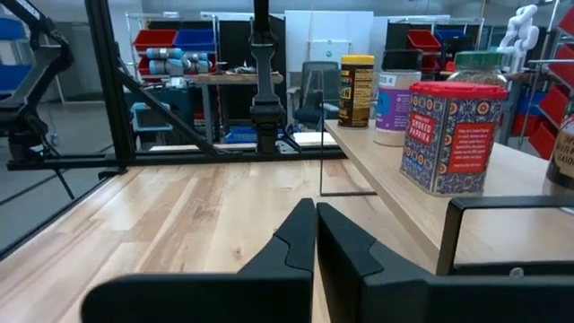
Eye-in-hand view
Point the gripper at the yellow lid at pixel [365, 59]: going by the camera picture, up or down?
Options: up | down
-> up
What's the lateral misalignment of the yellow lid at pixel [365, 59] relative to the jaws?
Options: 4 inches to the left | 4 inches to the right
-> 4 inches to the right
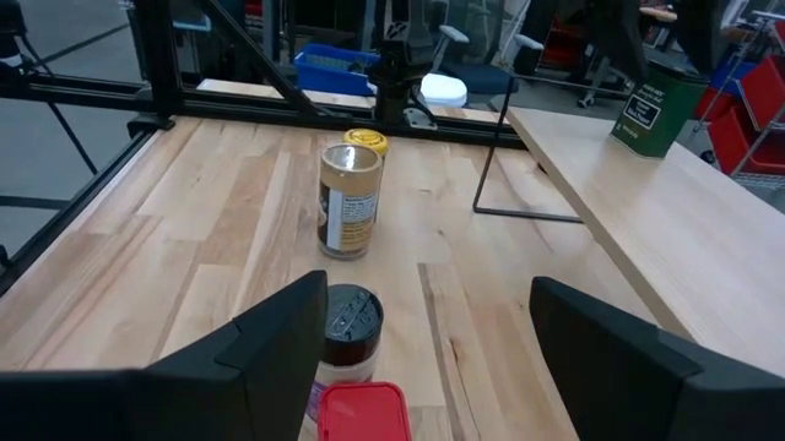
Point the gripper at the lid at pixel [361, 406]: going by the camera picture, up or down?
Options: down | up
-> down
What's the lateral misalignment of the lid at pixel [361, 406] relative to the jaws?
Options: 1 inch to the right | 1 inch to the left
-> 1 inch to the left
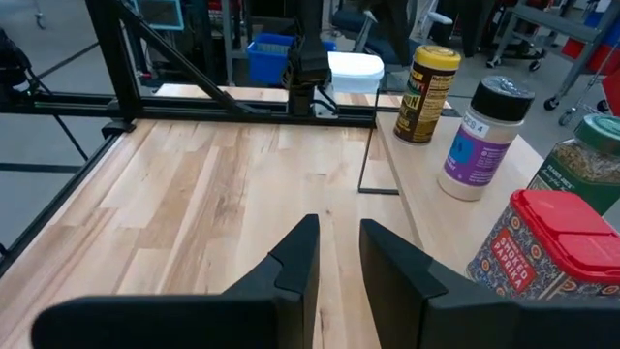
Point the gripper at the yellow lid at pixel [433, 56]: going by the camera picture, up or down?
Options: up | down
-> up
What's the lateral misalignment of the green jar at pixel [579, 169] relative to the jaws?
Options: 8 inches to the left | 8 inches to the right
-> 8 inches to the right
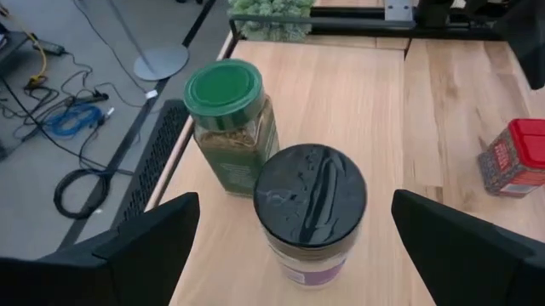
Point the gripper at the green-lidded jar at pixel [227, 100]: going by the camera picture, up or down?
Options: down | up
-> up
